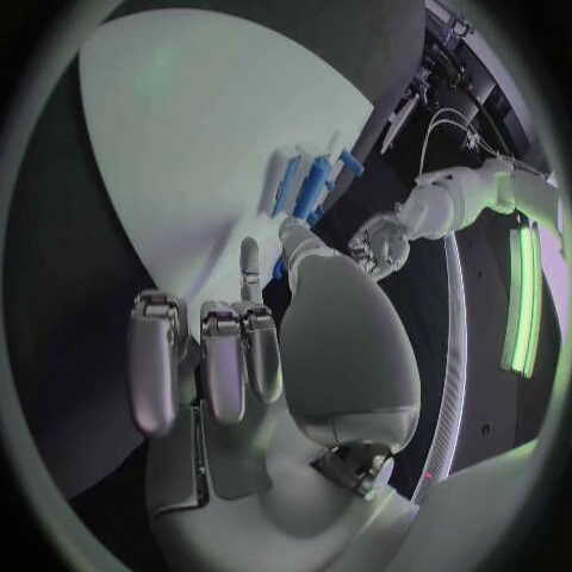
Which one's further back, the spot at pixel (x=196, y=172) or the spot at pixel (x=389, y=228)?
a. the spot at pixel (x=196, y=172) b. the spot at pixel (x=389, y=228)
b. the spot at pixel (x=389, y=228)
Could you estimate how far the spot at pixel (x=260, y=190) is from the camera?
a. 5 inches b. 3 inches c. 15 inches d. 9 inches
a. 5 inches
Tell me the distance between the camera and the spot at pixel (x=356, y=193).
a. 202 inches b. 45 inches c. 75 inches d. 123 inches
b. 45 inches
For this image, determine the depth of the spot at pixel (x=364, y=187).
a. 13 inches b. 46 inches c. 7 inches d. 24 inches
b. 46 inches
